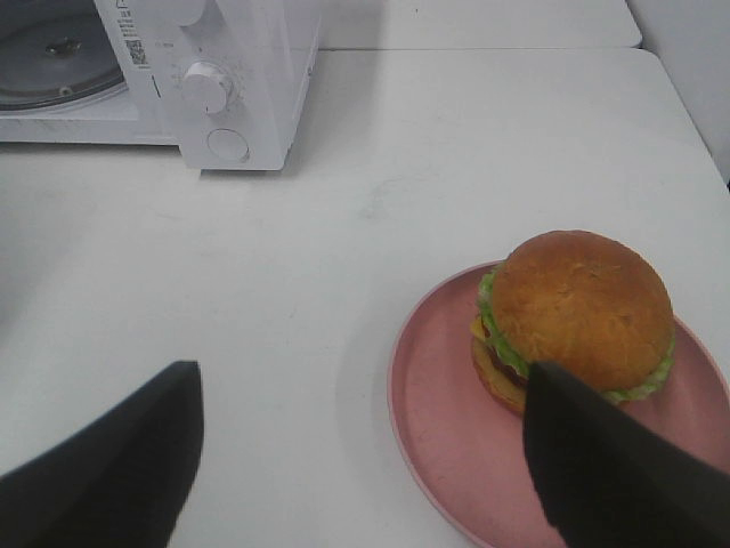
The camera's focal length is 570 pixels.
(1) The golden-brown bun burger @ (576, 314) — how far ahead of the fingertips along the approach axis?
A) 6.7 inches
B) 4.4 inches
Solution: A)
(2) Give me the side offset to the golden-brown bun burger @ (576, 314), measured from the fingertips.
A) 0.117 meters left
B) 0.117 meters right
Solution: B)
